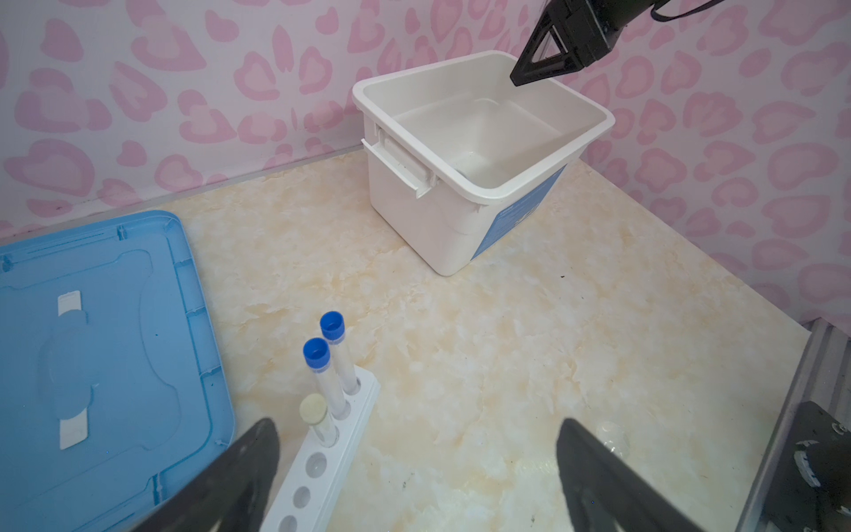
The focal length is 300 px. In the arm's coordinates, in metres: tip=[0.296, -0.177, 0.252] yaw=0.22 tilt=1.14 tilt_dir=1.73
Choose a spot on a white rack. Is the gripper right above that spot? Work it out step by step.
White rack: at (302, 505)
Spot straight below the gripper: (371, 493)
Offset right in the picture ≈ -0.057 m
Offset up in the picture ≈ -0.010 m
Picture right, in the arm's axes = (cos(yaw), sin(yaw)) = (cos(0.22), sin(0.22)) = (0.976, 0.218)
Picture up, in the arm's axes = (-sin(yaw), cos(yaw)) = (-0.218, 0.976)
Move = offset right × picture right + offset up × picture up = -0.057 × (0.976, 0.218) + (-0.010) × (-0.218, 0.976) = (-0.053, -0.022) m
New position = tip + move = (0.296, -0.177) + (-0.053, -0.022) = (0.243, -0.199) m
Distance to move = √((-0.053)² + (-0.022)²) = 0.057 m
Lined up (within 0.02 m)? 0.057 ≥ 0.02, so no
